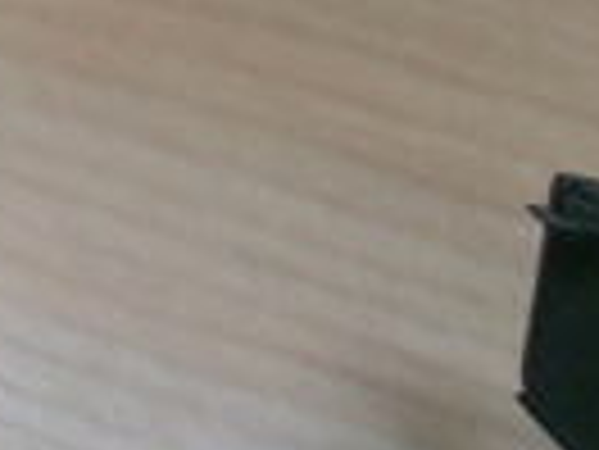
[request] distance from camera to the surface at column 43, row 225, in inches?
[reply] 5.1 in
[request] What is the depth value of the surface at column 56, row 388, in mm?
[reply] 122 mm
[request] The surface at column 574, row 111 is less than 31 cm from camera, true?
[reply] yes
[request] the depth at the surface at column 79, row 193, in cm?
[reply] 13.4 cm
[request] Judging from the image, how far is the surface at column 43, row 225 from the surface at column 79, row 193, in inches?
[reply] 0.3 in
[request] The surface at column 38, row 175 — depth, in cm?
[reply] 13.4 cm
